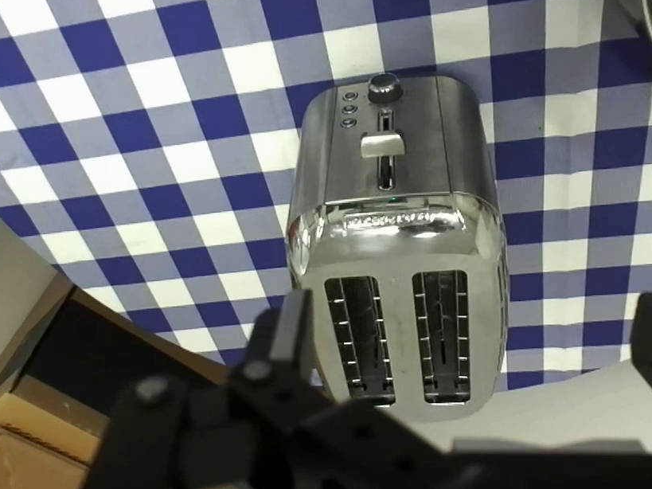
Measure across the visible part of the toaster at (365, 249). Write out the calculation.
Physical size ≈ 14.2 cm
Edges: (287, 256), (505, 239)
Size in pixels = sqrt((505 - 287)^2 + (256 - 239)^2) = 219 px
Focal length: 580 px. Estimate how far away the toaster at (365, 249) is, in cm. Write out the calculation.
Depth = focal length * physical size / size in pixels = 580 * 14.2 / 219 = 37.6 cm
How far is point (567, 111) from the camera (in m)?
0.494
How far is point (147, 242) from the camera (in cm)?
62.4
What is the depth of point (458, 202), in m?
0.358
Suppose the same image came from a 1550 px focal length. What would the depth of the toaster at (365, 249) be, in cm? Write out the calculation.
Depth = focal length * physical size / size in pixels = 1550 * 14.2 / 219 = 100.5 cm
